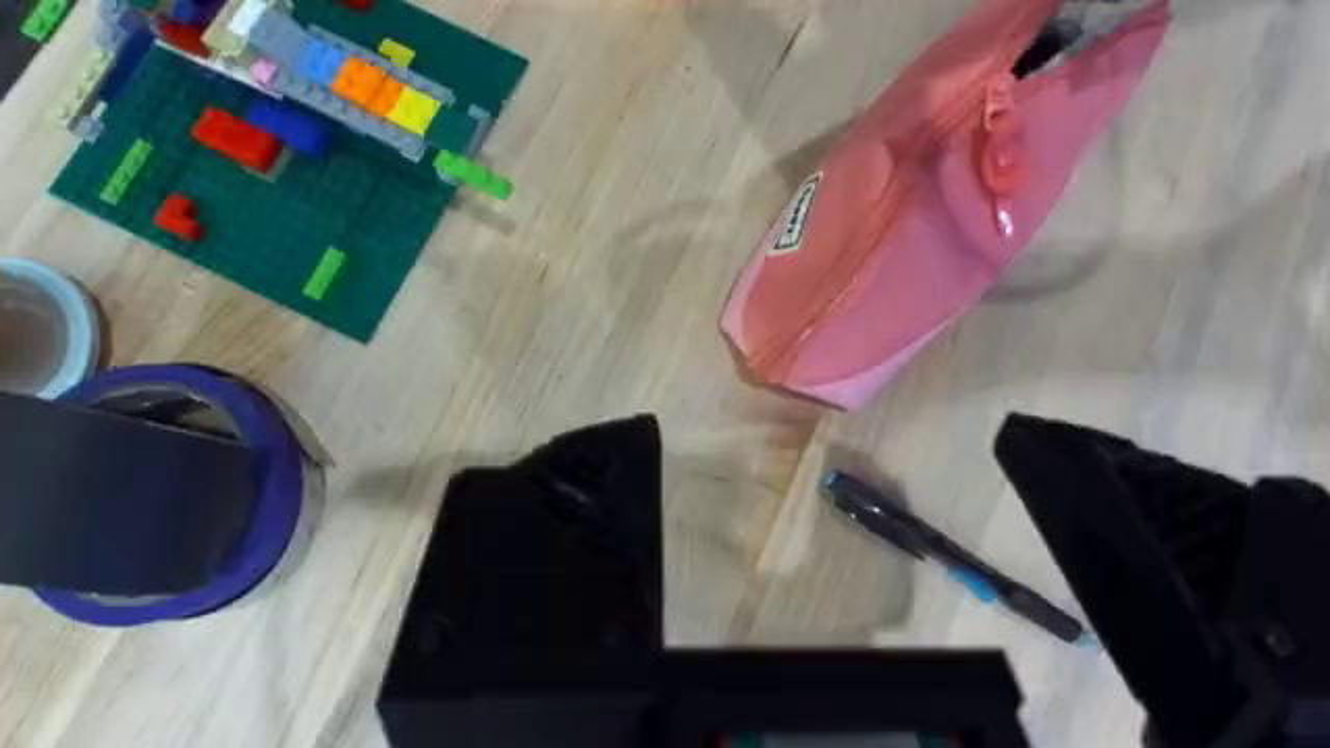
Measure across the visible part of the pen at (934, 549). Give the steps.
True size: about 14.3 cm
Edge pixels: (824, 480), (1088, 645)
Size in pixels = sqrt((1088 - 824)^2 + (645 - 480)^2) = 311 px
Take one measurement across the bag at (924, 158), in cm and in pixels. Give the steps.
True size: about 9.1 cm
Edge pixels: (869, 110), (1025, 246)
Size in pixels = sqrt((1025 - 869)^2 + (246 - 110)^2) = 207 px
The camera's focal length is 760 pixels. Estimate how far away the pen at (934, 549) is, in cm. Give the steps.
Distance = focal length * true size / size in pixels = 760 * 14.3 / 311 = 34.9 cm
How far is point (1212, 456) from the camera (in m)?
0.366
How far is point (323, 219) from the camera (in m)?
0.347
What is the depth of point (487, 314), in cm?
35.0
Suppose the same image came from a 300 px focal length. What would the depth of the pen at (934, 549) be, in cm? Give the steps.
Distance = focal length * true size / size in pixels = 300 * 14.3 / 311 = 13.8 cm
